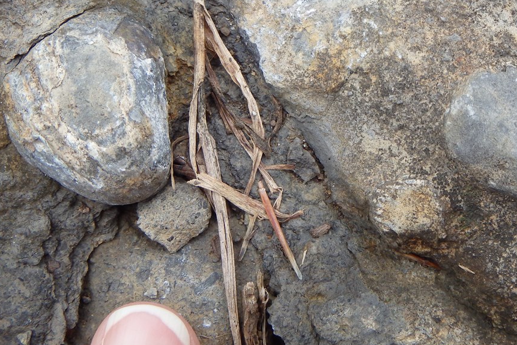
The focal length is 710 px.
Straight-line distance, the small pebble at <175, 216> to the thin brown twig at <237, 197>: 11 millimeters.
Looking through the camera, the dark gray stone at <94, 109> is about 108 millimeters away.
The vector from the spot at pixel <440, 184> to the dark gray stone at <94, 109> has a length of 54 millimeters.
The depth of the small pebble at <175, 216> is 120 millimeters.
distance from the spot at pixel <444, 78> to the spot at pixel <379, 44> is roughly 11 millimeters
